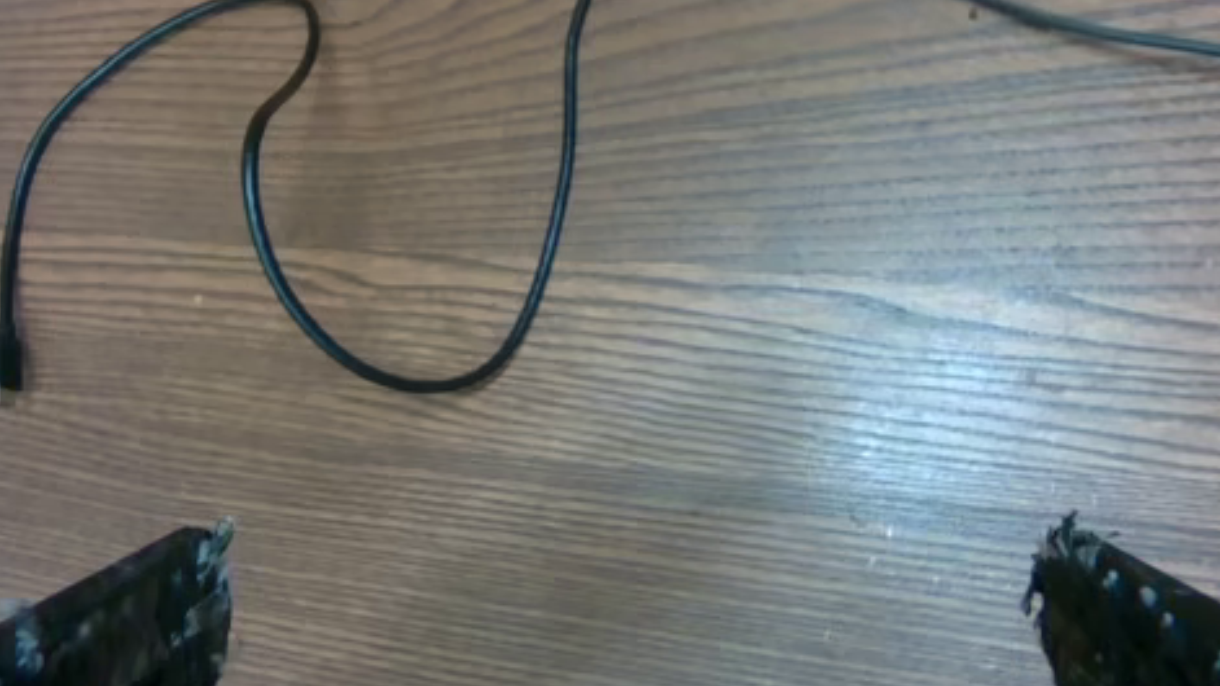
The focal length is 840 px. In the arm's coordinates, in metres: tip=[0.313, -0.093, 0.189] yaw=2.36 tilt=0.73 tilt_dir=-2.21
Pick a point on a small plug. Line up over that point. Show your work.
Small plug: pixel (6, 343)
Spot straight below the gripper: (708, 531)
Error right in the picture ≈ -0.273 m
Error up in the picture ≈ 0.065 m
Picture right, in the arm's axes = (cos(yaw), sin(yaw)) = (cos(2.36), sin(2.36)) = (-0.710, 0.704)
Picture up, in the arm's axes = (-sin(yaw), cos(yaw)) = (-0.704, -0.710)
Move = error right × picture right + error up × picture up = -0.273 × (-0.710, 0.704) + 0.065 × (-0.704, -0.710) = (0.148, -0.238) m
Goal = tip + move = (0.313, -0.093) + (0.148, -0.238) = (0.461, -0.331) m
Distance to move = √(0.148² + (-0.238)²) = 0.280 m
Already lined up (within 0.02 m)? 0.280 ≥ 0.02, so no
